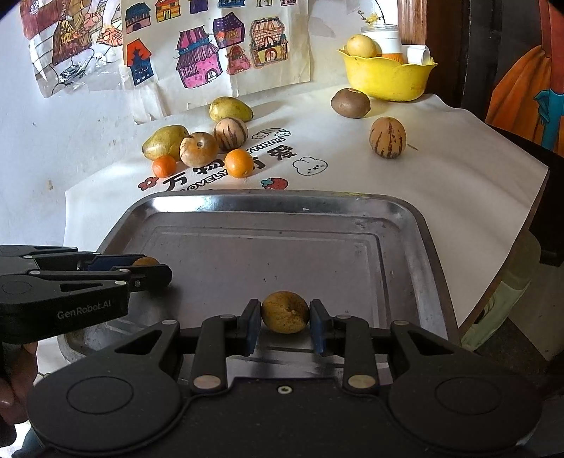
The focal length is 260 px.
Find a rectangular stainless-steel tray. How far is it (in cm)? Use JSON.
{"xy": [405, 226], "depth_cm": 22.1}
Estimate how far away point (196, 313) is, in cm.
18.6
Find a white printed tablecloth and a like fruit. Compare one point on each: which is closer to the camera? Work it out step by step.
White printed tablecloth: pixel (458, 183), depth ≈ 26.3 cm
Like fruit: pixel (284, 316), depth ≈ 13.4 cm
Comparison: 13.4 < 26.3
Answer: like fruit
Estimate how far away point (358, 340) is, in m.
0.08
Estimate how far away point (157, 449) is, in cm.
3.3
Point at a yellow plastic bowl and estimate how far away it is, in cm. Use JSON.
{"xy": [388, 81], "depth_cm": 39.7}
